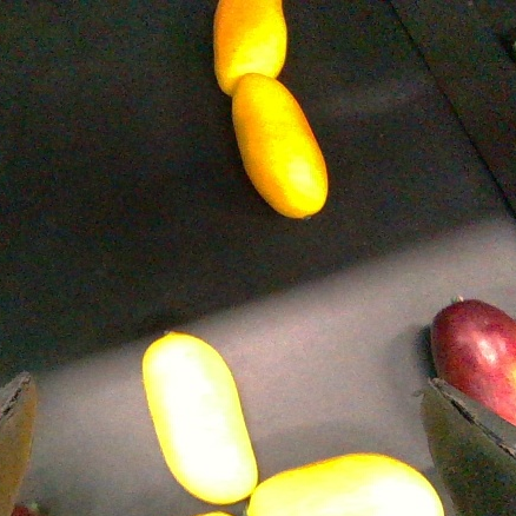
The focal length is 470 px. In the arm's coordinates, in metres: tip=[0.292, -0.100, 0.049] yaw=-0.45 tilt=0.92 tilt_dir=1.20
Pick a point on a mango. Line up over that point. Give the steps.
Mango: pixel (198, 415)
Going straight down, the gripper lands at: (231, 453)
Error right in the image: about -0.020 m
Error up in the image: about 0.021 m
Image right, in the arm's axes = (cos(yaw), sin(yaw)) = (cos(-0.45), sin(-0.45)) = (0.900, -0.435)
Image up, in the arm's axes = (-sin(yaw), cos(yaw)) = (0.435, 0.900)
Move = error right * image right + error up * image up = -0.020 * (0.900, -0.435) + 0.021 * (0.435, 0.900) = (-0.009, 0.028) m
Target = tip + move = (0.292, -0.100) + (-0.009, 0.028) = (0.283, -0.072) m
Distance to move = sqrt((-0.009)^2 + 0.028^2) = 0.029 m
Lined up before the move (within 0.02 m)? 0.029 >= 0.02, so no
